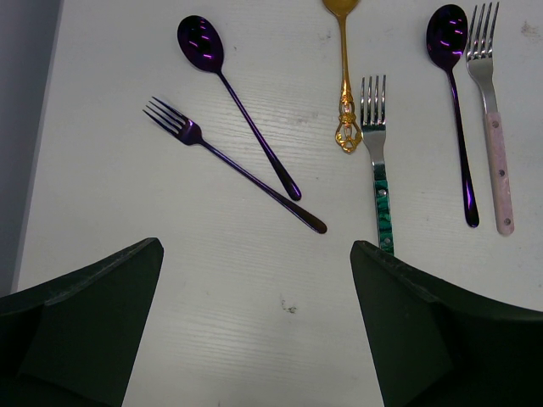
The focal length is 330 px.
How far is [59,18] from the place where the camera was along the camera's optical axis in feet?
1.166

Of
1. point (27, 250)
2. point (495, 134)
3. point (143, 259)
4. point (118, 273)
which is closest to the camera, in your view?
point (118, 273)

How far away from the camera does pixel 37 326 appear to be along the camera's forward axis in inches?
2.81

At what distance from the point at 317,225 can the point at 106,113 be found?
0.812 feet

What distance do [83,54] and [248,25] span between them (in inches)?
7.03

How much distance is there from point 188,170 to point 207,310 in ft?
0.462

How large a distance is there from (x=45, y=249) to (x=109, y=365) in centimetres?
30.2

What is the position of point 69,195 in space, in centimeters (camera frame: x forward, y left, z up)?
(34.4, 20.8, 1.4)

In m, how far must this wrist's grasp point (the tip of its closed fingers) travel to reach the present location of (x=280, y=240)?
0.177

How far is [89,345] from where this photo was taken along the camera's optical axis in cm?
9.2

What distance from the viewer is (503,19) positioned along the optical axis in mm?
321

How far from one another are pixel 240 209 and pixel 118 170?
134 millimetres

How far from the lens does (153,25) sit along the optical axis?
0.345 m

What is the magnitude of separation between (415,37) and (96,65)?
33.0cm

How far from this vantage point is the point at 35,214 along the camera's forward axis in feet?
1.135

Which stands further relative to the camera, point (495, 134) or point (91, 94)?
point (91, 94)

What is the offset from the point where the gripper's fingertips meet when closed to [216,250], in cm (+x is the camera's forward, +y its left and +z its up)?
(18.0, 4.5, -2.4)

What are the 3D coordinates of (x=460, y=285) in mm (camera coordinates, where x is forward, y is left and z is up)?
(310, -181, -72)

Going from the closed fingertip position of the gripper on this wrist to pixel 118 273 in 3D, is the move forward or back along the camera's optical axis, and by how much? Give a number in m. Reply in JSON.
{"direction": "back", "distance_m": 0.041}

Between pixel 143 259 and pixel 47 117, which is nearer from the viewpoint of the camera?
pixel 143 259

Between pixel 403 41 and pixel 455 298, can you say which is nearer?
pixel 455 298

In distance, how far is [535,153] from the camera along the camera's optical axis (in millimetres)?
312

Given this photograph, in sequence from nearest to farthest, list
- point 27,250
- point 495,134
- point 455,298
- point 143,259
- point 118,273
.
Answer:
point 455,298, point 118,273, point 143,259, point 495,134, point 27,250

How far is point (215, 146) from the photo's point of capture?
334 mm

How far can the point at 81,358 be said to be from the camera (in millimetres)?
88

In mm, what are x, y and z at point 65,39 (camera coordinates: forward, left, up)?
(352, 218, 182)

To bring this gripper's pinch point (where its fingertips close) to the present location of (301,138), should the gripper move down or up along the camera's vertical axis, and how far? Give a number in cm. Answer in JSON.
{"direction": "up", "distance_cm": 8.6}
